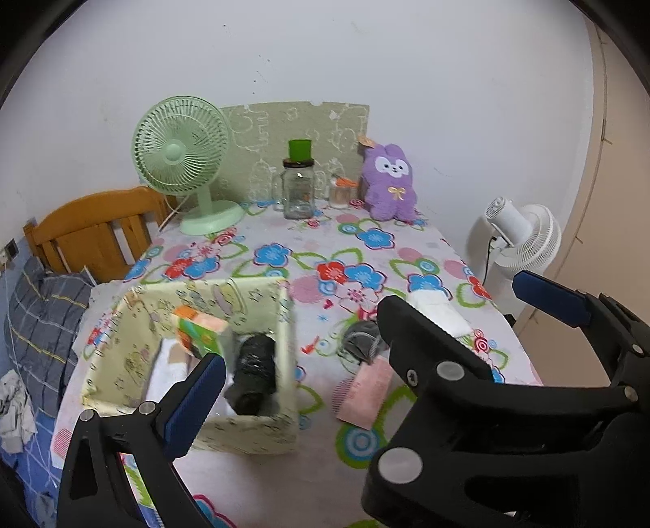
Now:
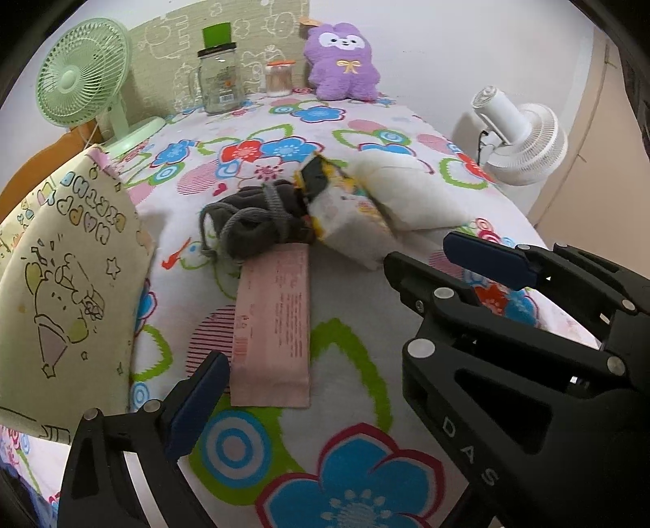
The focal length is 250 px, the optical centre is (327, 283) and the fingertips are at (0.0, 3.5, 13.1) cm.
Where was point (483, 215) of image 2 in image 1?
[479, 327]
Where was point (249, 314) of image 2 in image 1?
[361, 383]
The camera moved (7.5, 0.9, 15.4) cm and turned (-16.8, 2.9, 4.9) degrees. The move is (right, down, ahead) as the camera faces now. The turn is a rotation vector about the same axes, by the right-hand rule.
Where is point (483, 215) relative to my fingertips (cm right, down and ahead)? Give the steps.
Same point in image 1: (479, 327)
Lens distortion: too large to triangulate
Estimated depth ≈ 18.7 cm
Right of the camera ≈ 13.9 cm
Down from the camera ≈ -6.1 cm
From the fingertips = (right, down, depth) - fingertips = (13.9, -6.1, 18.7) - (0.0, 3.5, 13.1) = (13.9, -9.6, 5.6) cm
Between the fingers? no
